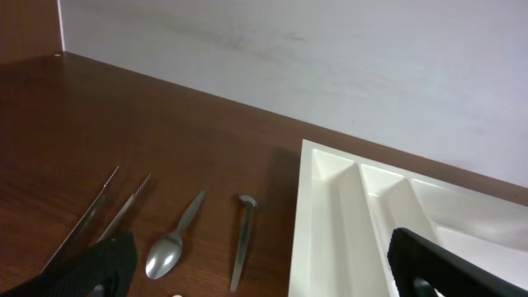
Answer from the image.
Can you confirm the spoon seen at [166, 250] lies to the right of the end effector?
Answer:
No.
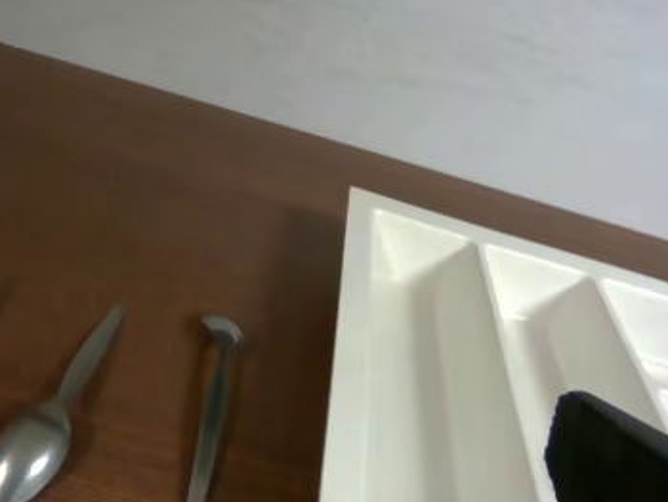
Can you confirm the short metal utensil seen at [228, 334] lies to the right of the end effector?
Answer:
No.
